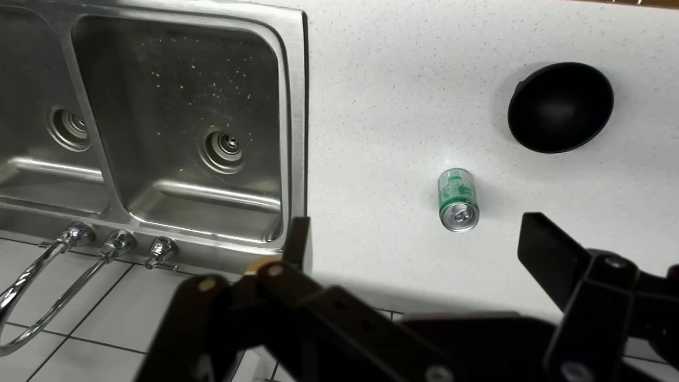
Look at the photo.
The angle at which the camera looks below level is 56 deg.
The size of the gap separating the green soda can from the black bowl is 9 cm.
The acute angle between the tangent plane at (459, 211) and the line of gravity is 85 deg.
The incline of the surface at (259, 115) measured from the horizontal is 5 deg.
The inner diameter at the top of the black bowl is 11 cm.
